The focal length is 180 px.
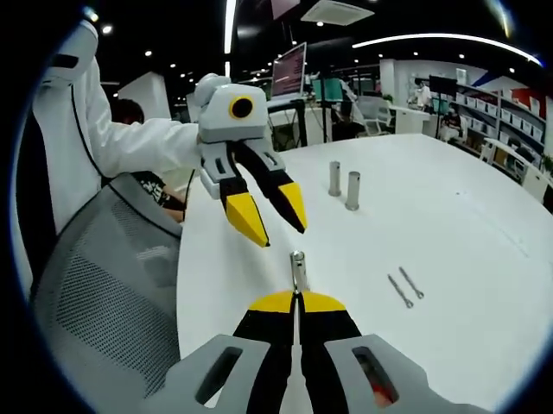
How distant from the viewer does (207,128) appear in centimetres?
16.2

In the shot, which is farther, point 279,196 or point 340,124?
point 340,124

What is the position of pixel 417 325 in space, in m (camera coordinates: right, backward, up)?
(0.136, -0.128, -0.120)

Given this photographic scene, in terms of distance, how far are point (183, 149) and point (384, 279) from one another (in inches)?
12.82

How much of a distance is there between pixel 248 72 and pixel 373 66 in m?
3.735

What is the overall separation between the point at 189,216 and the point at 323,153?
0.433 metres

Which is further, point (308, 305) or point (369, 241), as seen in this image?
point (369, 241)

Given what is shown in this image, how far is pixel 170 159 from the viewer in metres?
0.238

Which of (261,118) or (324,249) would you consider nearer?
(261,118)

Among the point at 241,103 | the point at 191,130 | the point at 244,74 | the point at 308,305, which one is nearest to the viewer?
the point at 308,305

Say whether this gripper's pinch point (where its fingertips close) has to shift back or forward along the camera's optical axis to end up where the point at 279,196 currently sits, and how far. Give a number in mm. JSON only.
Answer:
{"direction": "forward", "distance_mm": 42}

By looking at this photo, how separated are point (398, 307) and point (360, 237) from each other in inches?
4.66

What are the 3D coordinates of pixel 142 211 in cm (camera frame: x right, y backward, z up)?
(-25.3, -24.6, -0.1)

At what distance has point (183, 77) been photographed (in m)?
3.586

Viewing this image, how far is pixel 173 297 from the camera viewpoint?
226mm

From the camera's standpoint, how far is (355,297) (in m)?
0.176

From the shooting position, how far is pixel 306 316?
80 millimetres

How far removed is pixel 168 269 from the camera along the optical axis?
25.2 cm

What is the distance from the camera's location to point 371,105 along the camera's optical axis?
2.163m

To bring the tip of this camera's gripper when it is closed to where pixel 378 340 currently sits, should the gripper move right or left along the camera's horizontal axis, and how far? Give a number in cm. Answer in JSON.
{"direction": "right", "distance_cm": 3.0}

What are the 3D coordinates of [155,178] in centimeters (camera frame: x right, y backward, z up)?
(-69.7, -77.1, 17.5)

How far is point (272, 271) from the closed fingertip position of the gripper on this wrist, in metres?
0.101

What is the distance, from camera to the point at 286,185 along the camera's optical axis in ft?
0.561

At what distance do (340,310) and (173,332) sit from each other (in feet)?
0.809

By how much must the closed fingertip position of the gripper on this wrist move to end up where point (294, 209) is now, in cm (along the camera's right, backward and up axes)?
(0.1, -3.2, 6.4)

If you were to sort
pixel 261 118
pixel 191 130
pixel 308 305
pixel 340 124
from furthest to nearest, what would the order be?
pixel 340 124, pixel 191 130, pixel 261 118, pixel 308 305

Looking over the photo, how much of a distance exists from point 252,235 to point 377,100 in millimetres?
3103
